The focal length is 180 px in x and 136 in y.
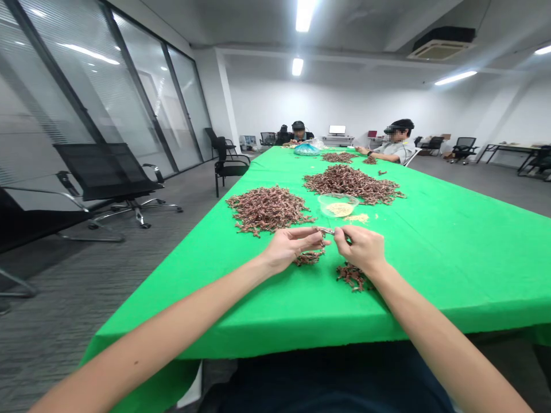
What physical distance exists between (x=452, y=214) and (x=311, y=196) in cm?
53.7

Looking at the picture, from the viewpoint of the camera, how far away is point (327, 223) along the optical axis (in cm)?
55.1

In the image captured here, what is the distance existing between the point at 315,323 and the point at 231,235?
32.3 cm

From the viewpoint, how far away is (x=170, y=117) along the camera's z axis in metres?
6.115

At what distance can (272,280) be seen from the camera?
36.5cm

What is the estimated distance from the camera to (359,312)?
0.280 meters

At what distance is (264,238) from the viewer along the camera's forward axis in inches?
19.76

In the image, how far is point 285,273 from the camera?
0.375 metres

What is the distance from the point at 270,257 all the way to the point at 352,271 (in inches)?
7.02

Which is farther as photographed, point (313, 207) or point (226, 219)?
point (313, 207)

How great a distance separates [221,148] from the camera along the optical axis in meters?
2.416

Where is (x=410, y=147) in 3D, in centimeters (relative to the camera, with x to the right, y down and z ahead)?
(142.0, -84.0, 168.9)

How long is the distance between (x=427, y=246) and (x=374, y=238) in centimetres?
23.3

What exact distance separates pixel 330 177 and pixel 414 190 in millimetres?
449

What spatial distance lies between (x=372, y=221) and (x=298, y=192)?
1.222 feet

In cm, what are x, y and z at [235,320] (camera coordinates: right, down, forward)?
(-6.0, 23.7, 30.3)

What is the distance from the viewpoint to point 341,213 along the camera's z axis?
59.5 cm

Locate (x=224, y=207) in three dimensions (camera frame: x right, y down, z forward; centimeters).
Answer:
(-17.5, 0.5, 68.6)

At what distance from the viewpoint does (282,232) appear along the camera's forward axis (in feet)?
1.188
